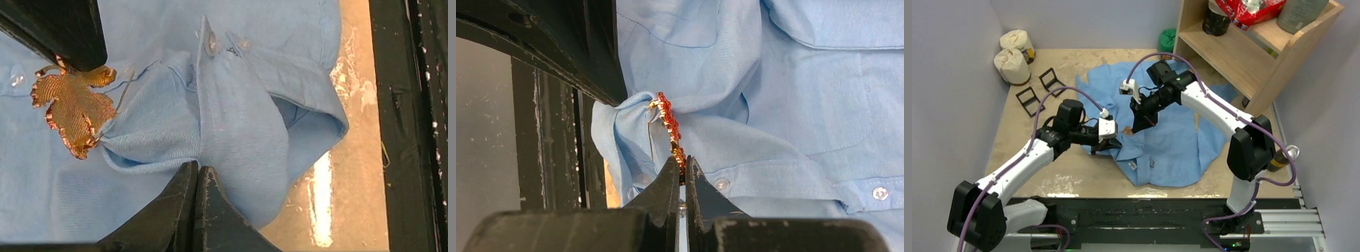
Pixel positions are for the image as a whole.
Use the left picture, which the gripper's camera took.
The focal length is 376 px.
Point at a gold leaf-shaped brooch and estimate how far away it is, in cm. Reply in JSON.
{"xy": [75, 109], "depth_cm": 13.9}
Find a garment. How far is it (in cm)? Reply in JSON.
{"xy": [156, 128], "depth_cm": 15.3}
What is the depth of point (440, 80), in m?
0.31
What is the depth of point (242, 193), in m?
0.16
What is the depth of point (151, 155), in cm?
15.3
